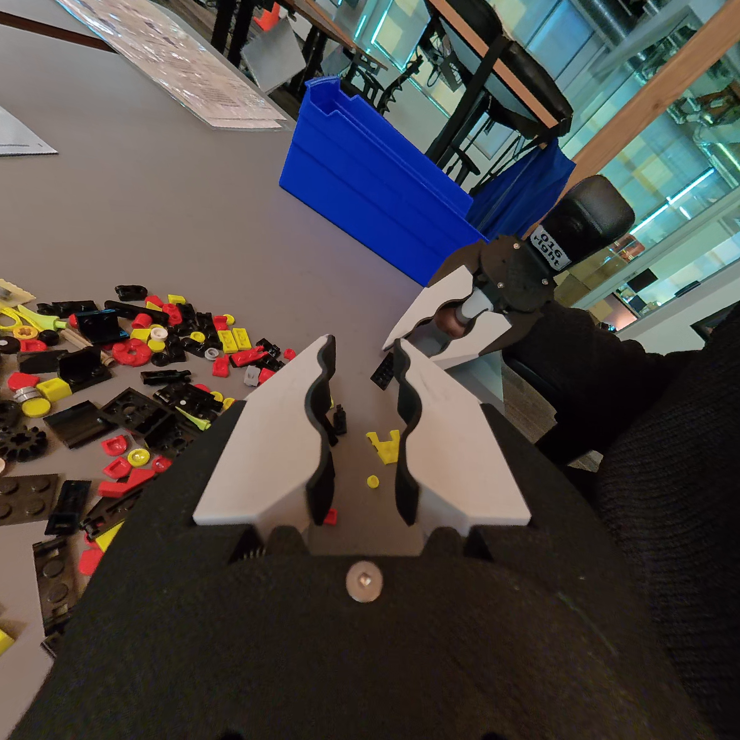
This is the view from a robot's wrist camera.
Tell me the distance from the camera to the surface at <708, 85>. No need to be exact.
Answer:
140 inches
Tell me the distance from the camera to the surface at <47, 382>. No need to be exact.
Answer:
5 inches
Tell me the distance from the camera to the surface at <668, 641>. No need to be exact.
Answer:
7 inches
